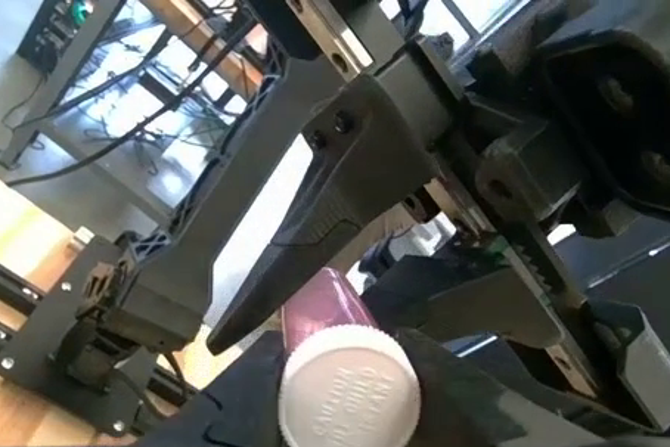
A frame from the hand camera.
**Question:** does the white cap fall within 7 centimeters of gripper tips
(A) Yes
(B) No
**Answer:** A

